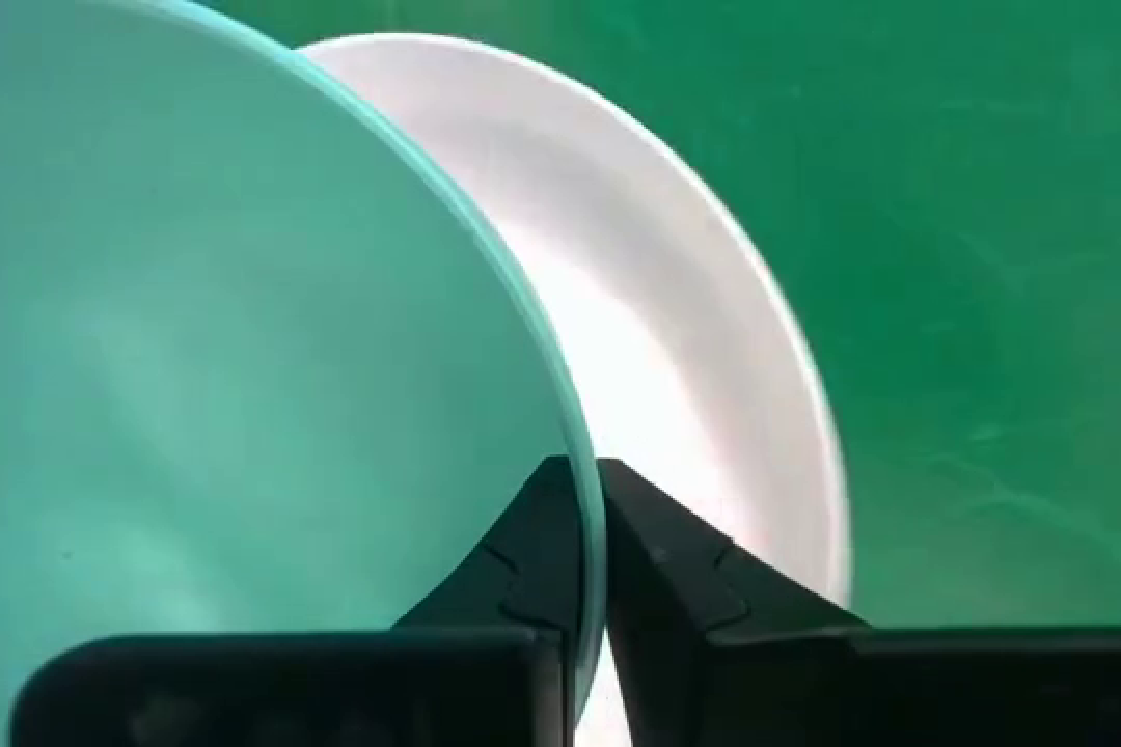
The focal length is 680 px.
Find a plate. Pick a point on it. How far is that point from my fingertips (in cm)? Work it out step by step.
Where the fingertips would meet: at (603, 487), depth ~ 10.9 cm
Plate: at (679, 339), depth ~ 16.9 cm
Forward = object depth - fingertip depth = 16.9 - 10.9 = 6.0 cm
Right of the fingertips ~ 2.5 cm
Down from the fingertips ~ -2.7 cm
Straight-line distance = sqrt(forward**2 + right**2 + down**2) = sqrt(6.0**2 + 2.5**2 + (-2.7)**2) = 7.0 cm
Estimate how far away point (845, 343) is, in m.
0.164
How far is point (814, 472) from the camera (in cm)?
16.3
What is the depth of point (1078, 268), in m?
0.144
